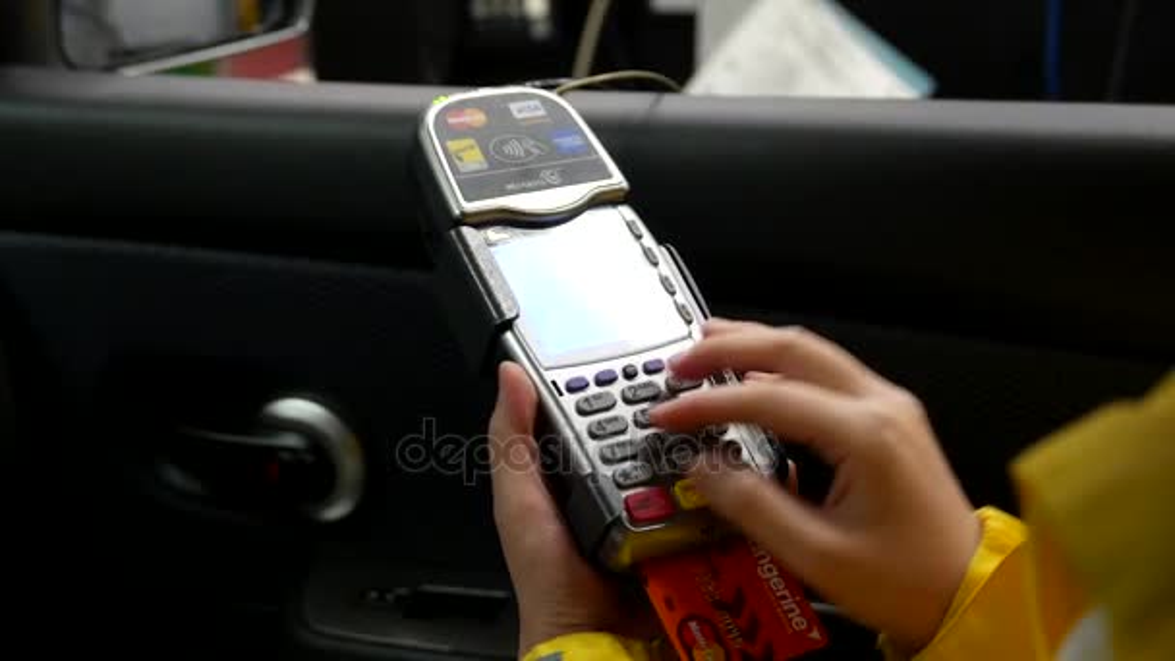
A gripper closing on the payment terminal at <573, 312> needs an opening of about 91 millimetres.
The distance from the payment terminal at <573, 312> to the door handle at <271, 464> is 201 millimetres.
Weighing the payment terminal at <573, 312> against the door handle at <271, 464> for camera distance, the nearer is the payment terminal.
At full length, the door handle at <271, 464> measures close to 97 millimetres.
